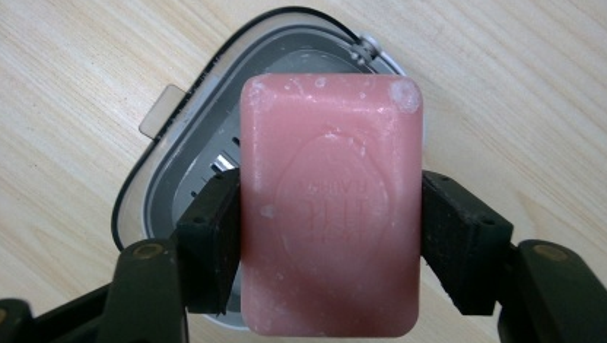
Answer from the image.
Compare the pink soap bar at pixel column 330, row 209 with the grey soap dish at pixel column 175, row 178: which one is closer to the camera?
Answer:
The pink soap bar.
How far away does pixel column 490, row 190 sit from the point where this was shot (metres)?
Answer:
0.169 metres.
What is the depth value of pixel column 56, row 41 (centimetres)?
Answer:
17.0 centimetres.
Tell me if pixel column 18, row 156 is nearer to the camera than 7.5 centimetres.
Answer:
No.
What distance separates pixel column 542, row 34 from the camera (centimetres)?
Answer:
15.7 centimetres.
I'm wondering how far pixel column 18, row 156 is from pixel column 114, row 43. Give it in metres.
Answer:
0.088 metres.
